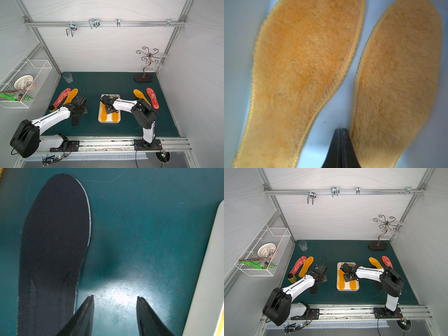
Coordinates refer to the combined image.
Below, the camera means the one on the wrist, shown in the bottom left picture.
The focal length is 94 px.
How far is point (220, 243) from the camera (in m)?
0.127
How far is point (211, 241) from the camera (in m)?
0.141
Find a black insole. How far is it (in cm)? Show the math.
Pixel: (52, 255)
Opposite edges: (20, 252), (83, 258)
Apparent size = √((83 - 20)² + (258 - 252)²) = 63 px
Physical size ≈ 8.1 cm
Distance from the camera = focal length · physical size / apparent size = 94 · 8.1 / 63 = 12.1 cm
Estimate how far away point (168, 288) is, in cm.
14.6
